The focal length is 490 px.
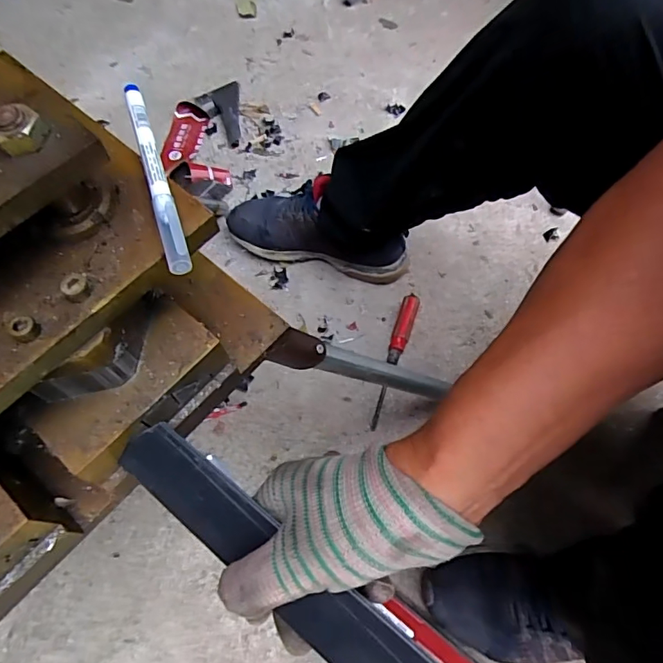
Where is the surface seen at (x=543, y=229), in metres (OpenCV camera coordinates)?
(0.345, -0.167, 0.794)

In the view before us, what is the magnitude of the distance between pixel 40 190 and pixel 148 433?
0.468 ft

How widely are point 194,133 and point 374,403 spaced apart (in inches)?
23.83

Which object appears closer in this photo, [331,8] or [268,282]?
[268,282]

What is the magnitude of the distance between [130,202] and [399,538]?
225 millimetres

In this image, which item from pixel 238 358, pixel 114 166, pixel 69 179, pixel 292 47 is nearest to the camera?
pixel 69 179

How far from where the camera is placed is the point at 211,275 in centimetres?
39.3

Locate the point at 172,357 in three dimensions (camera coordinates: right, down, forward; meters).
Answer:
(-0.098, 0.016, 0.301)

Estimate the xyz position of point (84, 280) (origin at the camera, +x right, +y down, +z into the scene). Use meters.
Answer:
(-0.123, -0.025, 0.243)

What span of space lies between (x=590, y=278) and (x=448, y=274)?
0.529 meters

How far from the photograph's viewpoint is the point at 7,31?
1.043 m

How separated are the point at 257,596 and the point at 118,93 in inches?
38.88

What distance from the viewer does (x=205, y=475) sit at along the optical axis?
27.3cm

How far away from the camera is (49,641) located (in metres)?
0.566

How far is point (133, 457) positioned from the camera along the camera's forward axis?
0.291 metres

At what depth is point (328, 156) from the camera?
0.875 meters

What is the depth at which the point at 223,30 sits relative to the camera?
3.360 ft

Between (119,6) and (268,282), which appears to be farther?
(119,6)

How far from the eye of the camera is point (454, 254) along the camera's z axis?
77.6 cm

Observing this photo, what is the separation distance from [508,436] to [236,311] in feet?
0.746

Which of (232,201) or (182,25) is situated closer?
(232,201)

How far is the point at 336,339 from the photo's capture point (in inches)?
28.24

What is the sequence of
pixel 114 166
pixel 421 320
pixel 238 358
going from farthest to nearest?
pixel 421 320 > pixel 238 358 > pixel 114 166
